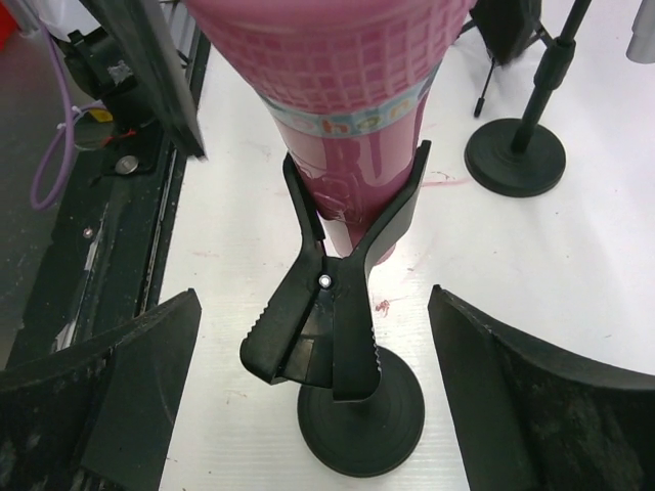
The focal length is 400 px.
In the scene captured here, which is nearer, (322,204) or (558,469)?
(558,469)

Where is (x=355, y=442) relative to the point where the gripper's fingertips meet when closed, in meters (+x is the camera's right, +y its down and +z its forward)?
(0.027, 0.140, 0.179)

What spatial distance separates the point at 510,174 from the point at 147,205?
424mm

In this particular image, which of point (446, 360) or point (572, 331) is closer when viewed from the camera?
point (446, 360)

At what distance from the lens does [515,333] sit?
3.92 inches

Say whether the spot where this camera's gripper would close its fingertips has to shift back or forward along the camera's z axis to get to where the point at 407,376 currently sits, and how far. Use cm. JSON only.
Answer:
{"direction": "forward", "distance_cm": 20.2}

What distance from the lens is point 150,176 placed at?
0.507m

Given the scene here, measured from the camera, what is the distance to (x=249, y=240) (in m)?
0.447

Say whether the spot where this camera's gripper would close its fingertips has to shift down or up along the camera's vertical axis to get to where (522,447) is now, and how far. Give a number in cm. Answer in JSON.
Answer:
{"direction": "down", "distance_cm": 2.0}

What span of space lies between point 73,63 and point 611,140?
24.39 inches

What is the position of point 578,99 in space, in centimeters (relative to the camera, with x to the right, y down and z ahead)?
(31.7, -18.9, 50.7)

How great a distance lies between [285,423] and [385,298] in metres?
0.149

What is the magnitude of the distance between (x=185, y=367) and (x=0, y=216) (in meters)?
0.514

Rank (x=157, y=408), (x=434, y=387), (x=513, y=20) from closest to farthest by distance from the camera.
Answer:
(x=513, y=20) < (x=157, y=408) < (x=434, y=387)

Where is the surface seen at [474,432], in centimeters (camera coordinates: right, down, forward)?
(3.8, 4.9, 10.6)

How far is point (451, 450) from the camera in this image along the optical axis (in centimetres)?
33.0

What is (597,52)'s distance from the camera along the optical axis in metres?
0.546

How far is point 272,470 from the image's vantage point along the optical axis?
33.5 cm

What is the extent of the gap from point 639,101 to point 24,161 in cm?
80.4

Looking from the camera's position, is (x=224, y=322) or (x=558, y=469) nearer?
(x=558, y=469)

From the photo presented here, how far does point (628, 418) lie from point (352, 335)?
6.5 centimetres

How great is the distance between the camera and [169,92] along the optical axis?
0.075m

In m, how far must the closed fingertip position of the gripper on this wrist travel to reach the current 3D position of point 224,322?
0.279

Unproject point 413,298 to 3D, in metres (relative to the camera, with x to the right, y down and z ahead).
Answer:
(0.083, 0.050, 0.398)

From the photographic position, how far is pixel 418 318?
15.25 inches

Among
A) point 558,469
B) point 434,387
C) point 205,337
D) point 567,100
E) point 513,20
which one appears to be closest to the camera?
point 558,469

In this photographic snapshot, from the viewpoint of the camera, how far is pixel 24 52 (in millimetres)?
657
